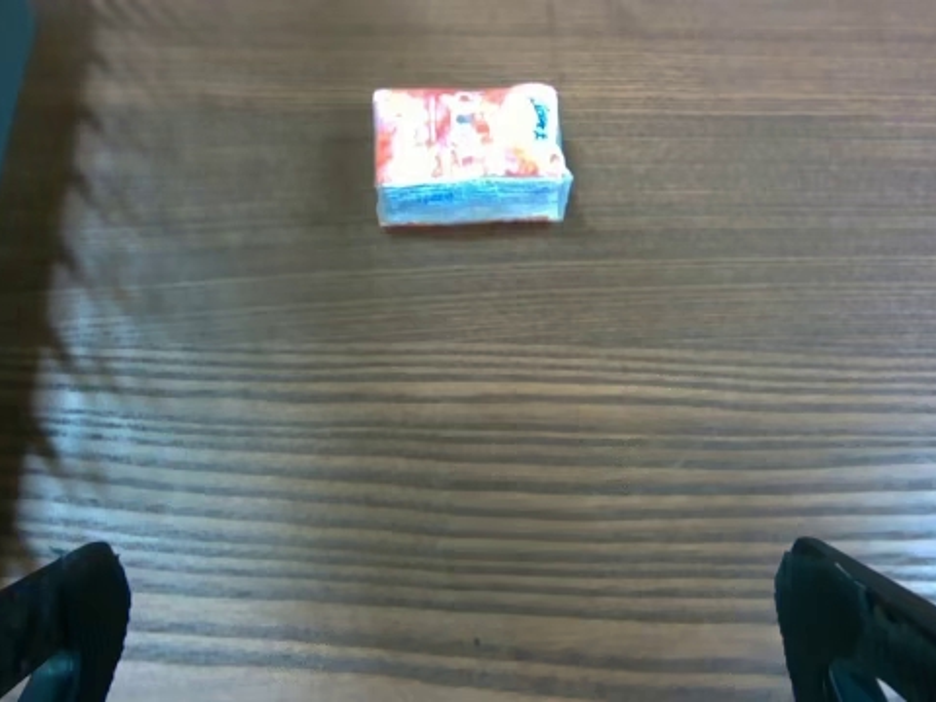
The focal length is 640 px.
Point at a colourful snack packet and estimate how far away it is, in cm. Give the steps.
Position in the image: (468, 147)
Edges: (377, 159), (562, 152)
Span in pixels = sqrt((562 - 377)**2 + (159 - 152)**2) = 185 px
True span ~ 6.9 cm
Depth = focal length * true span / span in pixels = 640 * 6.9 / 185 = 23.9 cm
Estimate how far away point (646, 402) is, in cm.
22.8
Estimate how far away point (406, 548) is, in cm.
20.3
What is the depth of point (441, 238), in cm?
25.6
